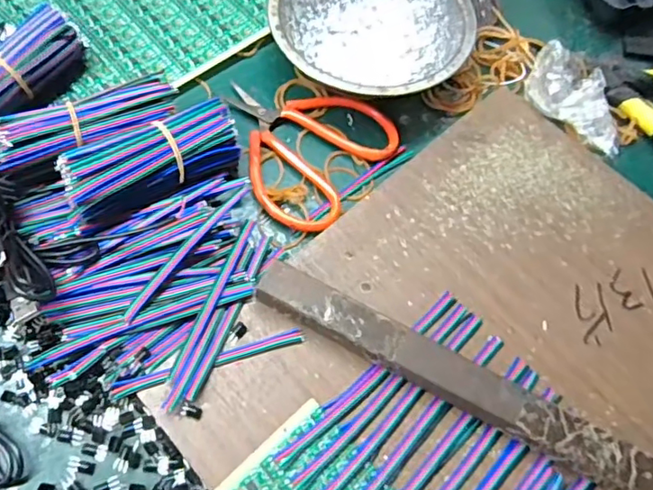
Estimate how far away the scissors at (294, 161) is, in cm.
34.9
